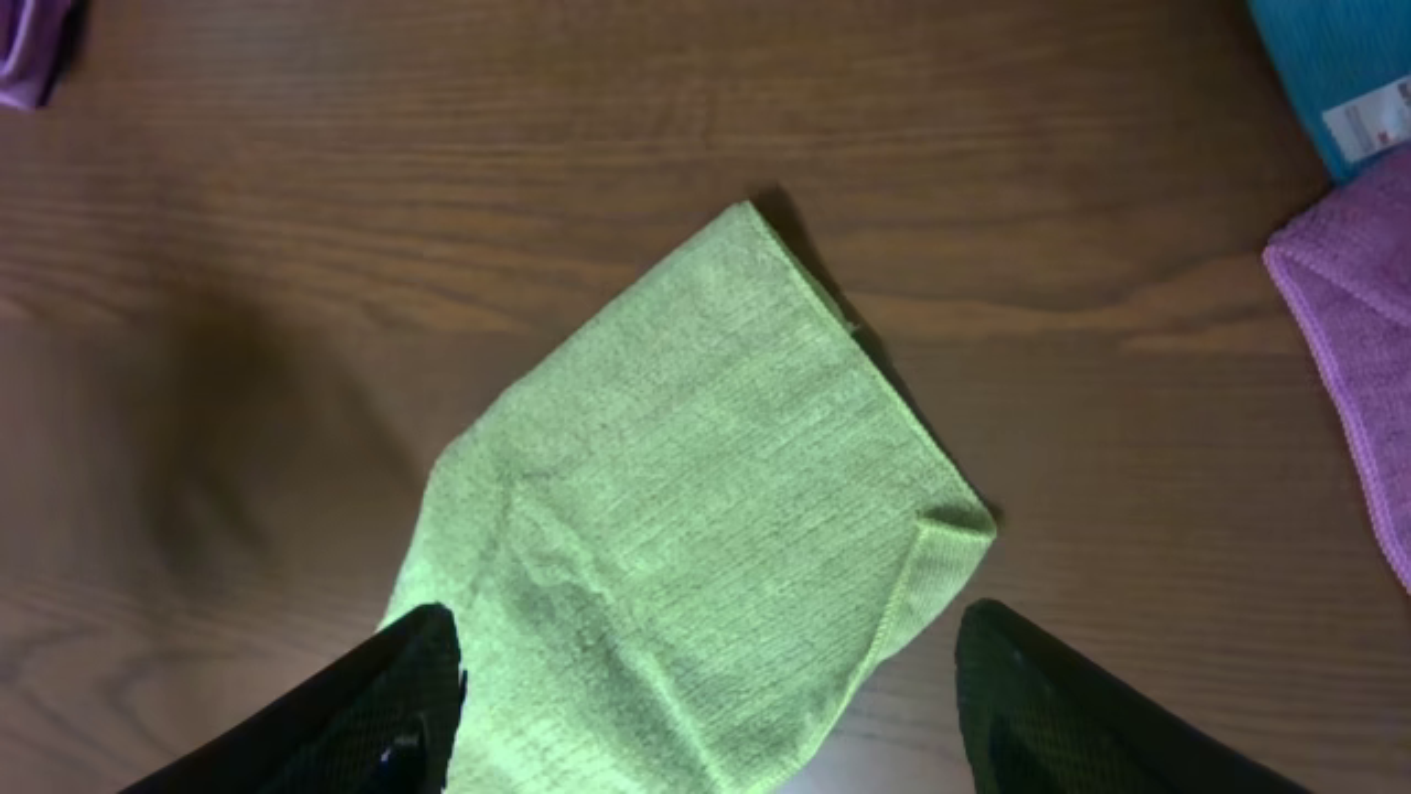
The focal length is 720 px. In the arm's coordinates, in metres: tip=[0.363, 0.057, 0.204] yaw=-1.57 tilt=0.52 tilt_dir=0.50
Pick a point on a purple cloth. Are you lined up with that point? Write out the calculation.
Purple cloth: pixel (1339, 254)
Where the gripper would land: (836, 491)
Gap right in the image: about 0.173 m
Gap up in the image: about 0.088 m
Image right, in the arm's axes = (cos(yaw), sin(yaw)) = (cos(-1.57), sin(-1.57)) = (0.001, -1.000)
Image up, in the arm's axes = (-sin(yaw), cos(yaw)) = (1.000, 0.001)
Move = gap right * image right + gap up * image up = 0.173 * (0.001, -1.000) + 0.088 * (1.000, 0.001) = (0.088, -0.173) m
New position = tip + move = (0.363, 0.057) + (0.088, -0.173) = (0.451, -0.116) m
Distance to move = sqrt(0.088^2 + (-0.173)^2) = 0.194 m
Lined up (within 0.02 m)? 0.194 >= 0.02, so no
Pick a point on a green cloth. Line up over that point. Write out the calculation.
Green cloth: pixel (708, 526)
Where the gripper would land: (836, 491)
Gap right in the image: about -0.055 m
Gap up in the image: about -0.017 m
Image right, in the arm's axes = (cos(yaw), sin(yaw)) = (cos(-1.57), sin(-1.57)) = (0.001, -1.000)
Image up, in the arm's axes = (-sin(yaw), cos(yaw)) = (1.000, 0.001)
Move = gap right * image right + gap up * image up = -0.055 * (0.001, -1.000) + (-0.017) * (1.000, 0.001) = (-0.017, 0.055) m
New position = tip + move = (0.363, 0.057) + (-0.017, 0.055) = (0.346, 0.112) m
Distance to move = sqrt((-0.017)^2 + 0.055^2) = 0.058 m
Already lined up (within 0.02 m)? 0.058 >= 0.02, so no
